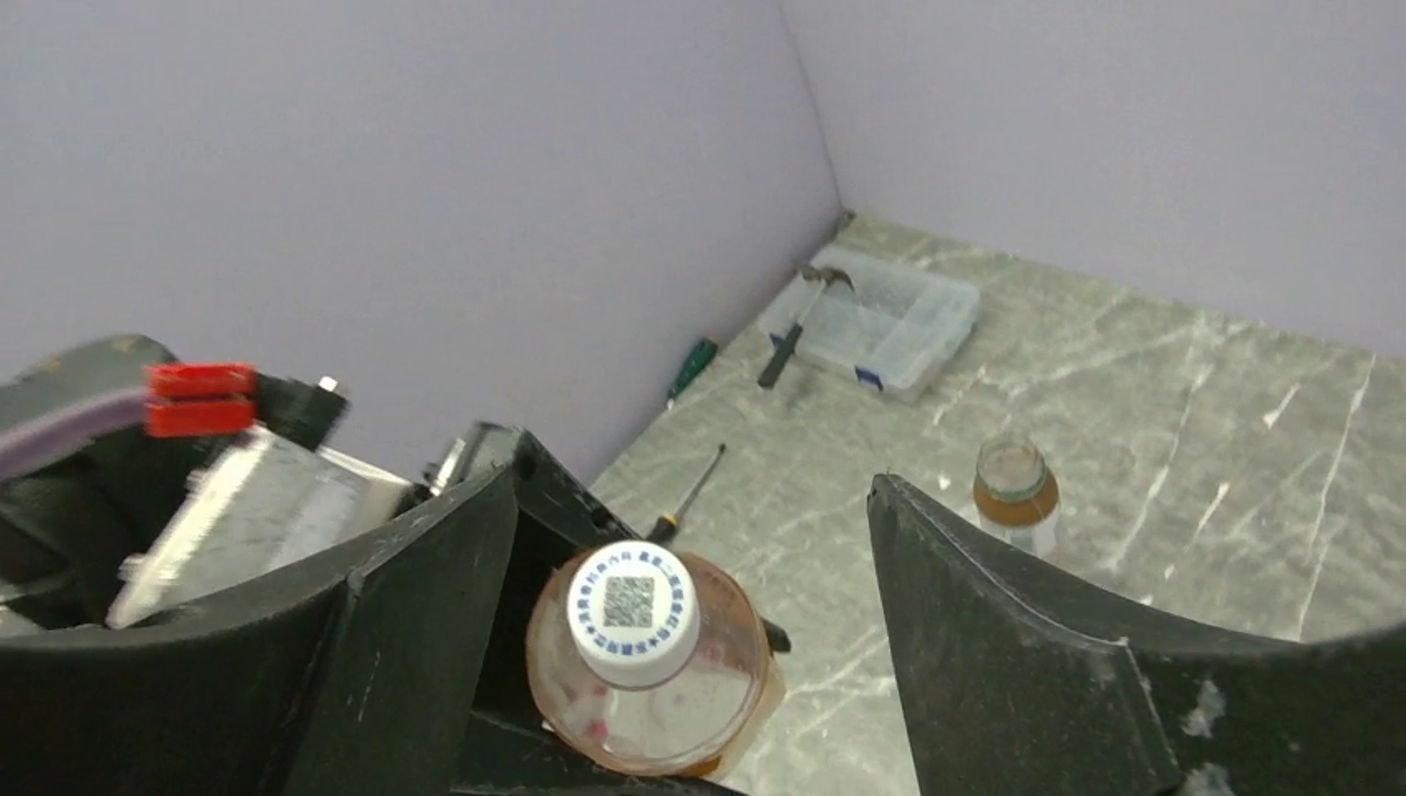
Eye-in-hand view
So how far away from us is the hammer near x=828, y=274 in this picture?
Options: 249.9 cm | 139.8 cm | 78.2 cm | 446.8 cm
78.2 cm
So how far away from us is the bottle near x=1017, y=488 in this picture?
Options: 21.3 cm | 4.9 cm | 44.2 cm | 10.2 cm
44.2 cm
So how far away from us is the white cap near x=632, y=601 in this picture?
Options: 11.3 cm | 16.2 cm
16.2 cm
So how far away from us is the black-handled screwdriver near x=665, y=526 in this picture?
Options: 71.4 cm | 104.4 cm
71.4 cm
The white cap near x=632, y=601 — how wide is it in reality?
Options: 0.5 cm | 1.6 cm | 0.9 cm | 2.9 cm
2.9 cm
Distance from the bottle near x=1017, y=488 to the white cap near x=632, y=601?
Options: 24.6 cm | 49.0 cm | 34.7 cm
34.7 cm
